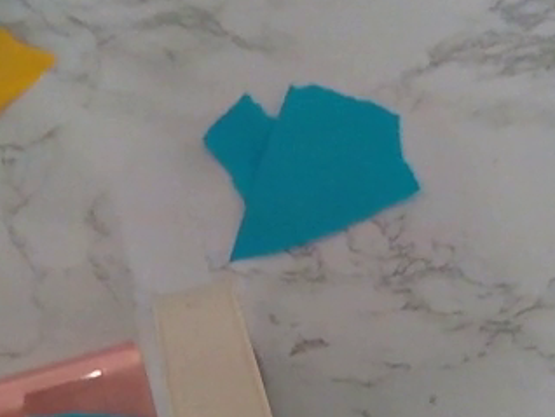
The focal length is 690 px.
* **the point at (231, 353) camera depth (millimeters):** 175
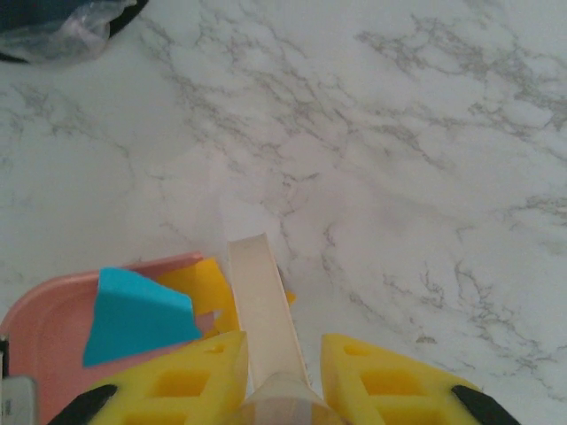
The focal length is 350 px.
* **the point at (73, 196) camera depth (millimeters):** 284
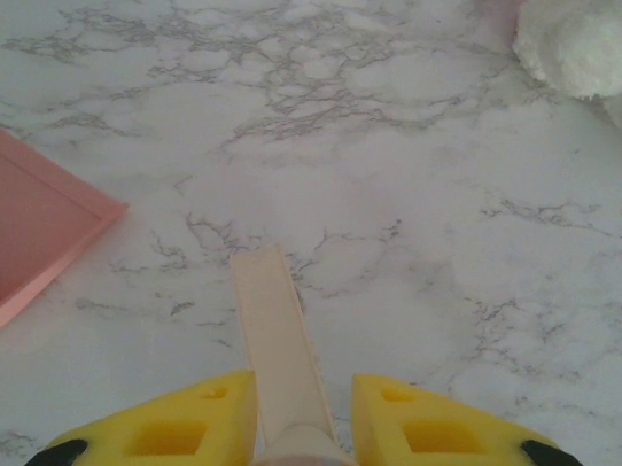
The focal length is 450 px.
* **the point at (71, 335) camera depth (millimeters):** 262
